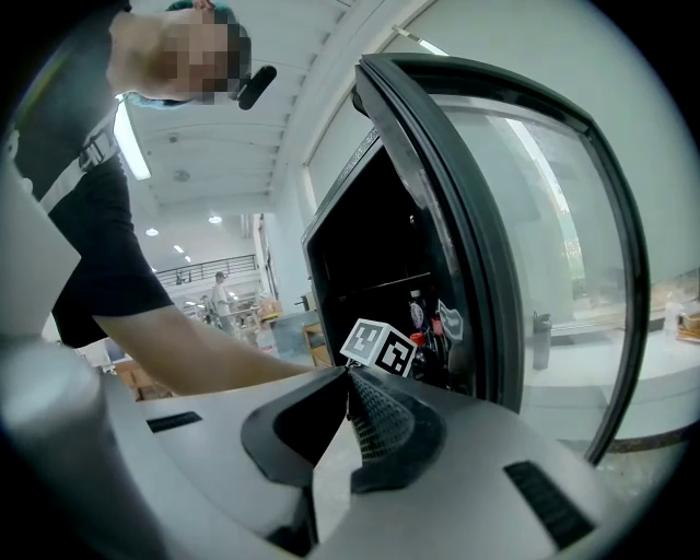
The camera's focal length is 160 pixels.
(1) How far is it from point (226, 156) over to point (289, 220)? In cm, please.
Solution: Approximately 127.7 centimeters.
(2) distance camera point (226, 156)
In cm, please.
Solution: Approximately 157.3 centimeters.
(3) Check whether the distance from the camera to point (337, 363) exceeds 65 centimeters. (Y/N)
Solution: N.
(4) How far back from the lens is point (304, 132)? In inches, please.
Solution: Approximately 57.1 inches.
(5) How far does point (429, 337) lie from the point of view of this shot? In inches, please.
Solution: Approximately 16.7 inches.
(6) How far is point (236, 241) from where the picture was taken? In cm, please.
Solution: Approximately 382.4 centimeters.
